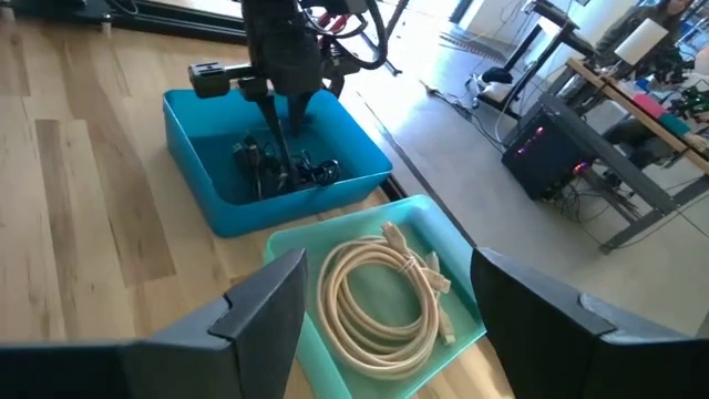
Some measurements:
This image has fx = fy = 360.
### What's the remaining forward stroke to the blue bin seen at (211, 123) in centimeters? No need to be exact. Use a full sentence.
The axial distance from the jaws to the blue bin seen at (211, 123) is 39 cm.

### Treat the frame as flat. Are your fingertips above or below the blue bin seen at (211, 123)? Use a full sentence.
In the frame, the fingertips are below the blue bin seen at (211, 123).

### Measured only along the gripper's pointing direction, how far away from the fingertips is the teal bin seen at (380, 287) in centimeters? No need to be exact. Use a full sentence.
Depth-wise, along the approach, the teal bin seen at (380, 287) lies in front of the fingers by 28 cm.

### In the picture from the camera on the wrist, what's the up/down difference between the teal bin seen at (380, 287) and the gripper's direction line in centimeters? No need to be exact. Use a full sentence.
According to the wrist camera, the teal bin seen at (380, 287) sits relative to the claw's center line at 20 cm down.

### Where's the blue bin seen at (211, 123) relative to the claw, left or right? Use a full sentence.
Relative to my fingers, the blue bin seen at (211, 123) is on my left.

